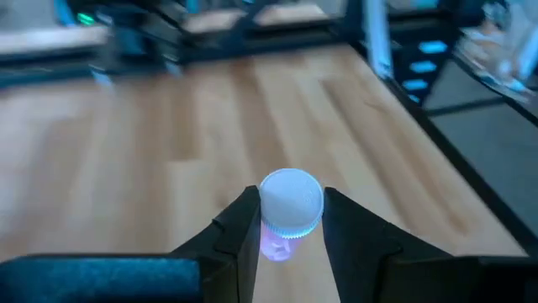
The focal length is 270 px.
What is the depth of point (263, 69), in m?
0.437
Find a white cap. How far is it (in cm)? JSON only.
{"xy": [290, 188], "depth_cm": 10.5}
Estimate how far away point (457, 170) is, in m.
0.307
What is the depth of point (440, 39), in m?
0.510
